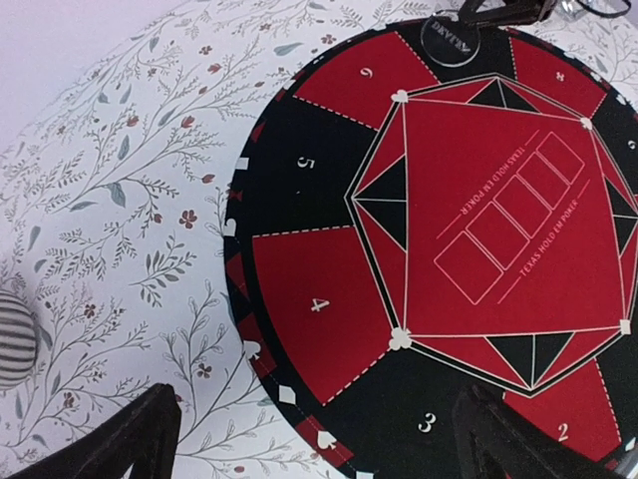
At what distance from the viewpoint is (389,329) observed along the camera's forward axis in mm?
226

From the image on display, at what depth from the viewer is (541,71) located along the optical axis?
28.5cm

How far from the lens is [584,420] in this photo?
0.593 ft

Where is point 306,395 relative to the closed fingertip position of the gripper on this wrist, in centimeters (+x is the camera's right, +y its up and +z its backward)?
(-0.7, -5.9, -12.4)

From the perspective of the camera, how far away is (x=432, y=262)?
0.237m

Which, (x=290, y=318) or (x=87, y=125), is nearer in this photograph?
(x=290, y=318)

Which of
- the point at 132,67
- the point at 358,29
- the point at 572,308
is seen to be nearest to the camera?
the point at 572,308

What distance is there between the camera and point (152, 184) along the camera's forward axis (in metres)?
0.289

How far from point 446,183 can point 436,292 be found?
8.8cm

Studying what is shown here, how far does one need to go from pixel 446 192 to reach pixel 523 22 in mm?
211

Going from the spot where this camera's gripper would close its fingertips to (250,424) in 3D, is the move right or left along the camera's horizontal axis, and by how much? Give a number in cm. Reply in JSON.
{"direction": "left", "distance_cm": 4.7}

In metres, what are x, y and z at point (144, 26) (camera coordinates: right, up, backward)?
(-0.244, 0.295, -0.378)

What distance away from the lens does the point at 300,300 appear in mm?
239

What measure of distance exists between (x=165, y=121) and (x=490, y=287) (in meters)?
0.333

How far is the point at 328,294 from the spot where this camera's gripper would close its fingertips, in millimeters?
145

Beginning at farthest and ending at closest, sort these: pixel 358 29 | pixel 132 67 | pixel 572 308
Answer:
pixel 132 67 > pixel 358 29 > pixel 572 308

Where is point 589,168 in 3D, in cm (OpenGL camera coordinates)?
(25.8, 6.3, -24.5)

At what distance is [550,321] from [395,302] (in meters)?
0.126

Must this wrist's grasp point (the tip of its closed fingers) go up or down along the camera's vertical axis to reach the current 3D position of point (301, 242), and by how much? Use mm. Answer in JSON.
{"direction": "up", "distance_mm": 46}

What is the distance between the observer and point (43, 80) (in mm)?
329

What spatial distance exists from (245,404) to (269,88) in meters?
0.278

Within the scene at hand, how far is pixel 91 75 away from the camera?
364 millimetres

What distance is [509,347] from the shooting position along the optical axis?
21.0cm

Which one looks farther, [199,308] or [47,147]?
[47,147]

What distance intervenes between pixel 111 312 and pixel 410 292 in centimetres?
24.6

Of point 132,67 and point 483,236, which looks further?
point 132,67

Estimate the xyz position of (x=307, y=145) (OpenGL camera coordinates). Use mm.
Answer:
(-7, 75, -279)
